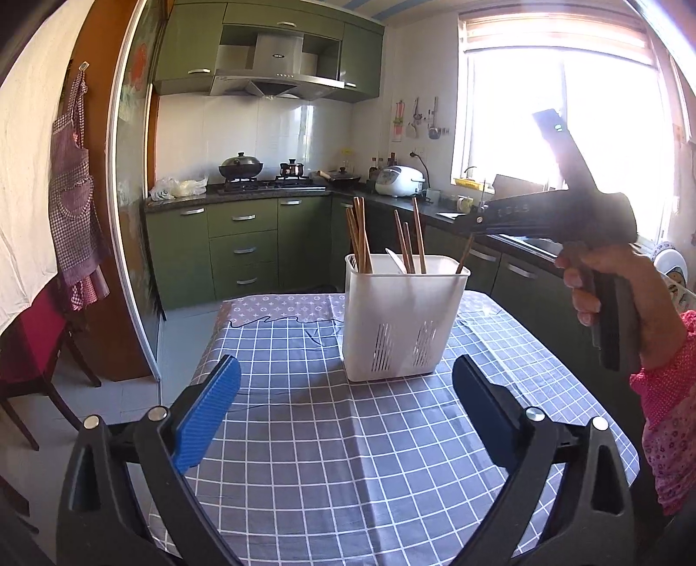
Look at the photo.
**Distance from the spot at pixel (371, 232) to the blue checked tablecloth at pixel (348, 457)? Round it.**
About 5 ft

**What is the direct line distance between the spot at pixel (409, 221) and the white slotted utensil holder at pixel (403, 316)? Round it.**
About 3 ft

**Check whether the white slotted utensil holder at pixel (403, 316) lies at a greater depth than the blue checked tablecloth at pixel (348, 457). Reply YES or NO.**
YES

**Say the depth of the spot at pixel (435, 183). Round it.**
About 6 ft

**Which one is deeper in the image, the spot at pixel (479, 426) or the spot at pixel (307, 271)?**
The spot at pixel (307, 271)

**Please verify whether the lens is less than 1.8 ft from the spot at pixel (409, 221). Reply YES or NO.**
NO

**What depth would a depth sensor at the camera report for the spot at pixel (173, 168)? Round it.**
About 5 ft

